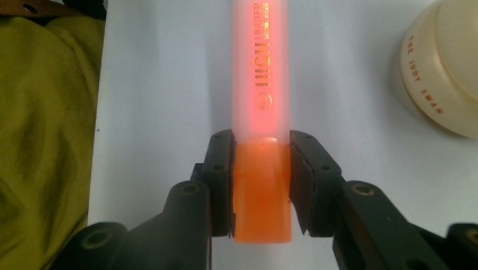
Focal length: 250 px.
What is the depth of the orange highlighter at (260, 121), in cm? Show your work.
Physical size ≈ 2.0 cm
Edge pixels: (232, 121), (289, 121)
Size in pixels = 289 - 232 = 57 px
Depth = focal length * physical size / size in pixels = 250 * 2.0 / 57 = 8.8 cm
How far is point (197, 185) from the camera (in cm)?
6.7
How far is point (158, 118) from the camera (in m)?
0.17
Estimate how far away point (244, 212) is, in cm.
8.0
